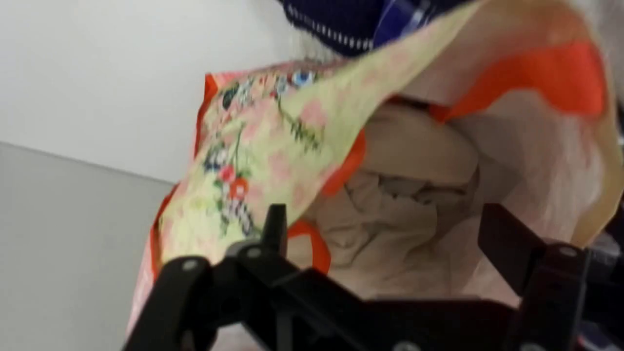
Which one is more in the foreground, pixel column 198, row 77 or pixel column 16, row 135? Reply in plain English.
The closer one is pixel column 198, row 77.

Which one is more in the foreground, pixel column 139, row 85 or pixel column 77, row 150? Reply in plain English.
The closer one is pixel column 139, row 85.

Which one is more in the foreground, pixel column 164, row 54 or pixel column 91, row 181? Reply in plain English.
The closer one is pixel column 164, row 54.

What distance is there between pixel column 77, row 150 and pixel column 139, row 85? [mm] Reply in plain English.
About 249 mm.

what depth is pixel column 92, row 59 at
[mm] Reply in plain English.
Depth: 593 mm.

